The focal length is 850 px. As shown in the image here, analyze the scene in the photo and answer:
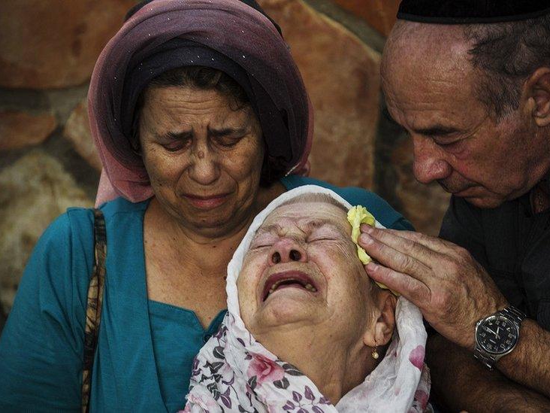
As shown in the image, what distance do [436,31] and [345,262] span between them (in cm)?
77

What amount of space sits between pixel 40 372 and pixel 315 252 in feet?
3.42

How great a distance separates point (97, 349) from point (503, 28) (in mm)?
1703

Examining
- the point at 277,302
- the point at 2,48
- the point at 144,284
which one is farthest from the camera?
the point at 2,48

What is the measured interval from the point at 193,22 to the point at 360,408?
4.40 feet

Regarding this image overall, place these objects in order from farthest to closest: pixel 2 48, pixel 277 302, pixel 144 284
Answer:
pixel 2 48 > pixel 144 284 > pixel 277 302

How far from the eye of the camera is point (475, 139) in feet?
8.70

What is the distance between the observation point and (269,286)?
265 cm

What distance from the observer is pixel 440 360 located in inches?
120

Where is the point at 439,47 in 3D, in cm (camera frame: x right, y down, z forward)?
(50, -49, 260)

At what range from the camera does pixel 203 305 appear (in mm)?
3053

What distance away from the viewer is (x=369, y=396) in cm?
260

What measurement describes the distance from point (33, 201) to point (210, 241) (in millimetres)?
1175

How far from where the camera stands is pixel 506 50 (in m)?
2.59

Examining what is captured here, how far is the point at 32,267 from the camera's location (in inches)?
117

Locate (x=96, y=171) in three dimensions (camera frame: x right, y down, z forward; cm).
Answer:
(-84, -16, 399)

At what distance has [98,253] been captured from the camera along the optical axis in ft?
9.87

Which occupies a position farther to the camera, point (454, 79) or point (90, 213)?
point (90, 213)

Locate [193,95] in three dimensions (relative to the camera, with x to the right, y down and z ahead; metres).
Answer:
(-0.27, -0.37, 2.79)

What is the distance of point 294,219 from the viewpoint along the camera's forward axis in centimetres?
282

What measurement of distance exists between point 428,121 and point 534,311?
0.78 meters

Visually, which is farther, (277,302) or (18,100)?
(18,100)
